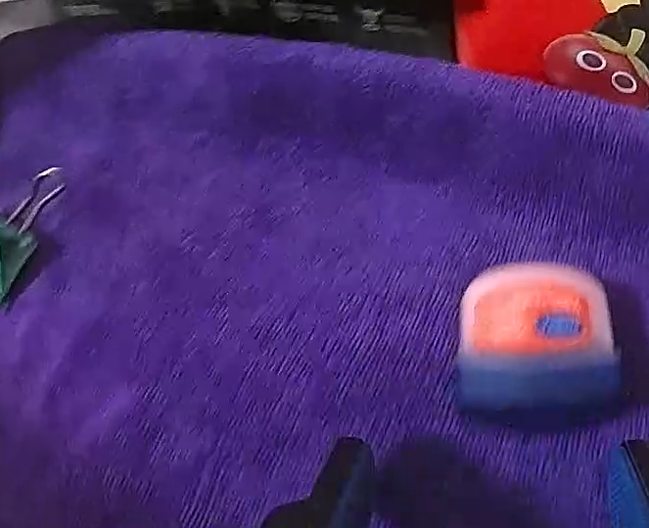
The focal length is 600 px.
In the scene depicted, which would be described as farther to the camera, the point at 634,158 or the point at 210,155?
the point at 210,155

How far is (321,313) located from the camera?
0.508 feet

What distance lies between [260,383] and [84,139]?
0.121m

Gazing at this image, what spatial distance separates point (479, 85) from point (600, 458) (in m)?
0.095

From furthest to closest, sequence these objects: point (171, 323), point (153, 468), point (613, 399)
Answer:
1. point (171, 323)
2. point (153, 468)
3. point (613, 399)

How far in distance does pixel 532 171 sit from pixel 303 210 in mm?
65

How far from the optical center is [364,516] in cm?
10.6

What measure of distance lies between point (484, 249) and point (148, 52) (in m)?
0.127

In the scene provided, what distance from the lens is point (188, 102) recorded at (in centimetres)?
18.6

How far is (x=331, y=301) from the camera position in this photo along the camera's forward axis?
0.156 metres

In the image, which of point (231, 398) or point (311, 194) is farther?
point (311, 194)

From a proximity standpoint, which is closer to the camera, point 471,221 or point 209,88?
point 471,221

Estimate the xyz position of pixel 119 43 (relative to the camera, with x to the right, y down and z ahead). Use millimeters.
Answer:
(-75, -75, 194)

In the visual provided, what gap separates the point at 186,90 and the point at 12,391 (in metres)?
0.107

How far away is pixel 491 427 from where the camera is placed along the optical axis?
5.07 inches

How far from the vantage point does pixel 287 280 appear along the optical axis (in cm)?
16.2

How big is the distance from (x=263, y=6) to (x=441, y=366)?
14.7 centimetres

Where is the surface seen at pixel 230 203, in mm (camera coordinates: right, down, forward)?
(-29, -18, 181)

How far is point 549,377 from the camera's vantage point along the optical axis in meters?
0.114

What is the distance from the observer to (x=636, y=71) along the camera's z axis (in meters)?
0.138

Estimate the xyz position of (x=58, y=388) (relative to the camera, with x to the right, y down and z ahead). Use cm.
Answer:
(-8.1, 3.4, 16.5)

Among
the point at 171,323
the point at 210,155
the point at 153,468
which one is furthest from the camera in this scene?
the point at 210,155

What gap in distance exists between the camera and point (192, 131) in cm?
19.0
